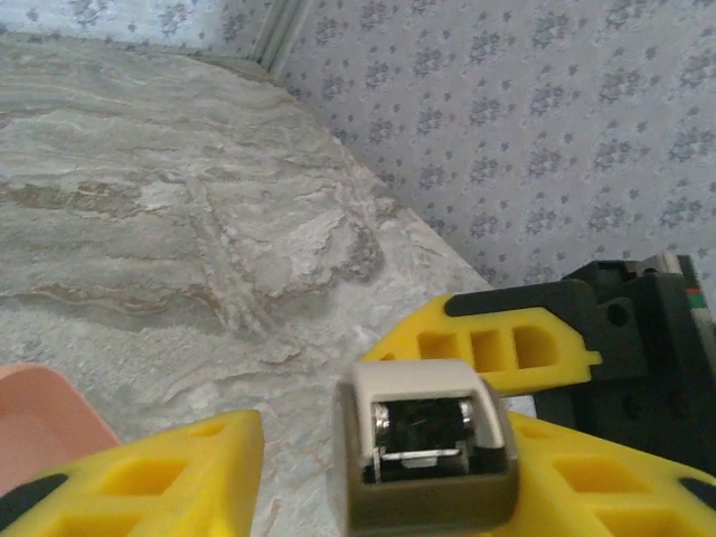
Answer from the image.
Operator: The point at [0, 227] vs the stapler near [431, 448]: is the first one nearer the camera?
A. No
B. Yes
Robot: A
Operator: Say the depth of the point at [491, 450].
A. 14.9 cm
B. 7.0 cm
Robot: B
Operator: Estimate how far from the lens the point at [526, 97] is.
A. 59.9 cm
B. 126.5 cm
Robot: A
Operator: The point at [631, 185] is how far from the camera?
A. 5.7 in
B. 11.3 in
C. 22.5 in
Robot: C
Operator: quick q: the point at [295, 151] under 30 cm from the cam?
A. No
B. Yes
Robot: A
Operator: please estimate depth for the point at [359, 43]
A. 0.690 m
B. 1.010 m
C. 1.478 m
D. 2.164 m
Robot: A
